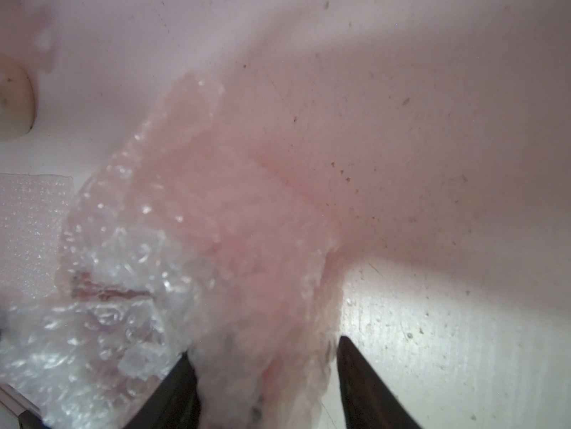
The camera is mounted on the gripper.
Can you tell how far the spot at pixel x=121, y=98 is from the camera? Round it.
I'd estimate 19 centimetres.
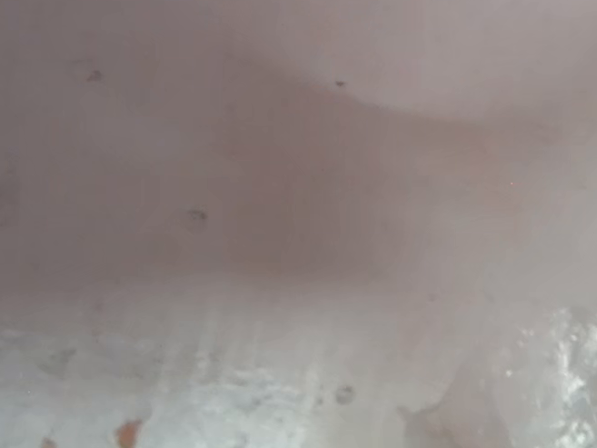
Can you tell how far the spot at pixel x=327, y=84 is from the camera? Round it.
I'd estimate 11 centimetres.
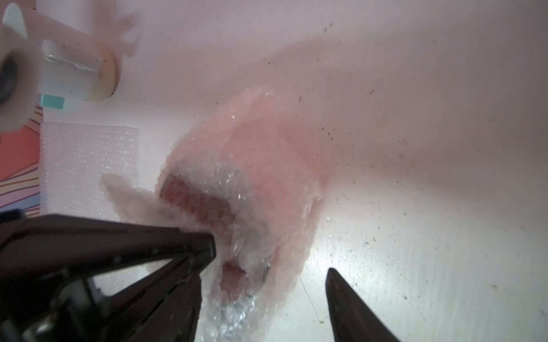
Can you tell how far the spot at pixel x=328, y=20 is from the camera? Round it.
I'd estimate 16 centimetres.
